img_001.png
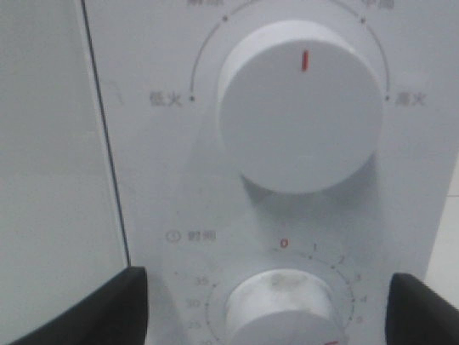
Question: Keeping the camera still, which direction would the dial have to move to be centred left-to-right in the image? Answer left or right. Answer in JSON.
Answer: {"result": "left"}

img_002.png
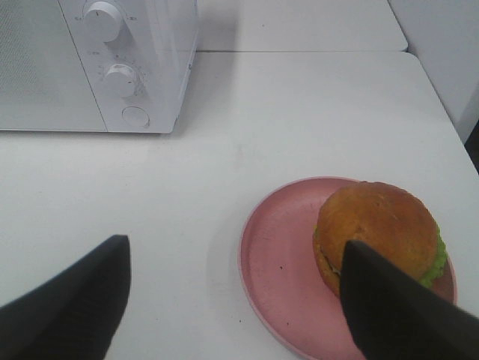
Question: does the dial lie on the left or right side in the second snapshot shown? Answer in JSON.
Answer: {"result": "left"}

